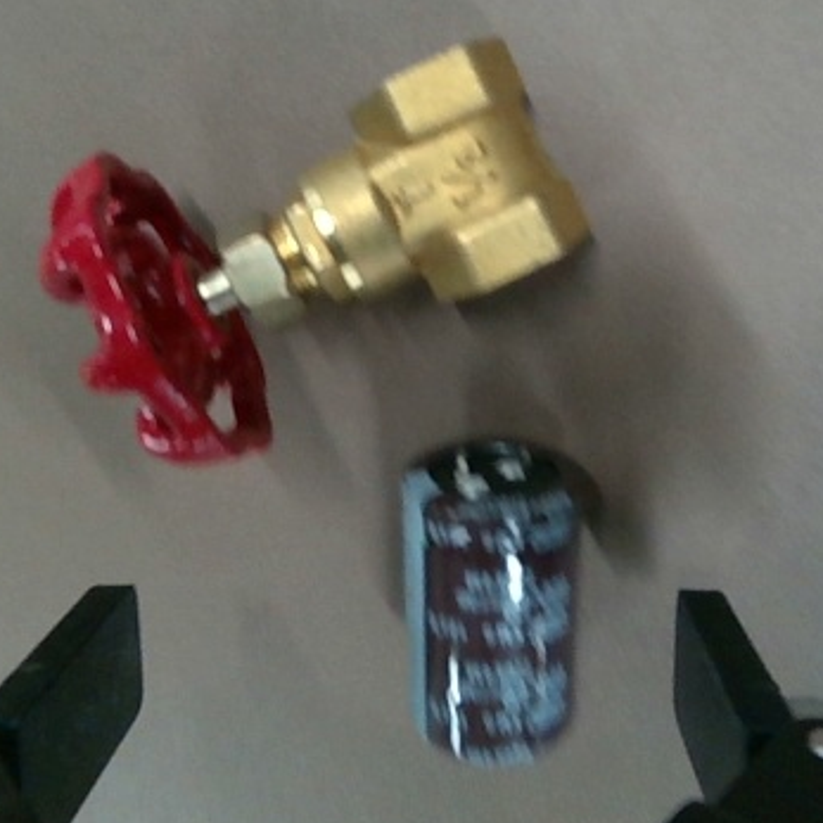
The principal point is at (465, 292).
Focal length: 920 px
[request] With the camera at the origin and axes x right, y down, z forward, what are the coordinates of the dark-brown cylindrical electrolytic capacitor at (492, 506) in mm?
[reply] [4, 34, 145]
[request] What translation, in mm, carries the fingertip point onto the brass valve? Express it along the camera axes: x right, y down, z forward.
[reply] [8, -76, -29]
